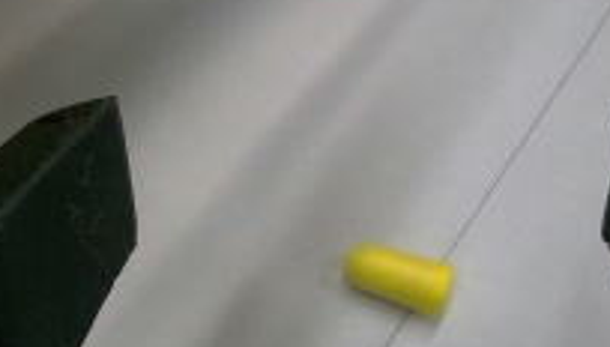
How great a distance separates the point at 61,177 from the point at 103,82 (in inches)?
3.90

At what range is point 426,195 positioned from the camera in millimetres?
167

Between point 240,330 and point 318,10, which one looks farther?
point 318,10

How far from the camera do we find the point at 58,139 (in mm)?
90

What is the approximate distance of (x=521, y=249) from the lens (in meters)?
0.16

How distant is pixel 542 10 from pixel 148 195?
12.9 cm

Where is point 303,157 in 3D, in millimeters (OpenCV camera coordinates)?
(0, -4, 170)

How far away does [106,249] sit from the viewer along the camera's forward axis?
0.10 metres

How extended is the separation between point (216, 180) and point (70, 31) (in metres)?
0.06

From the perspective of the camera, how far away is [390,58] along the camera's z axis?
187 millimetres

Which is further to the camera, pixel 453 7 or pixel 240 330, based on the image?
pixel 453 7

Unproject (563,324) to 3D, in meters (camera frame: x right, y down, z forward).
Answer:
(0.062, 0.036, 0.152)

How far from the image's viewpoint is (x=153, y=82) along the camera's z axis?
0.589ft

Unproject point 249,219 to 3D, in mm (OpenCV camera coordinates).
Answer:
(-14, 12, 162)

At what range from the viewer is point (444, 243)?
6.33 inches

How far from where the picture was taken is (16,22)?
0.19 metres

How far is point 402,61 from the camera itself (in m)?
0.19

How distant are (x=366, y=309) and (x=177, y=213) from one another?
2.04 inches

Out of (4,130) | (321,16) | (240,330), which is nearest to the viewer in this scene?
(240,330)

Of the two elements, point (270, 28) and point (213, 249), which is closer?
point (213, 249)

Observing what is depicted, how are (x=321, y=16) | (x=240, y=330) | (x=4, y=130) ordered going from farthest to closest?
1. (x=321, y=16)
2. (x=4, y=130)
3. (x=240, y=330)
